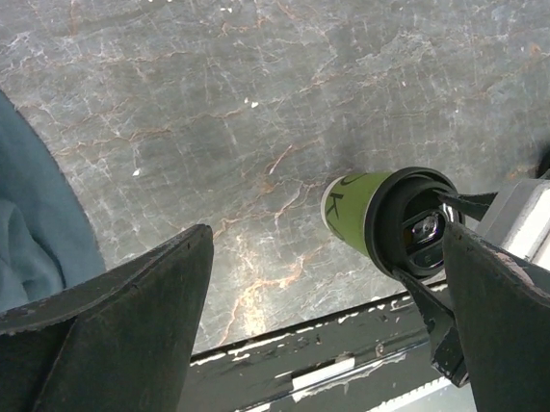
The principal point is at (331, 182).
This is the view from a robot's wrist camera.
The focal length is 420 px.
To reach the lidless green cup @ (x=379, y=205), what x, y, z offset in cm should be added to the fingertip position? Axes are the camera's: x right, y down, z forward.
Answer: (3.7, -0.2, 15.6)
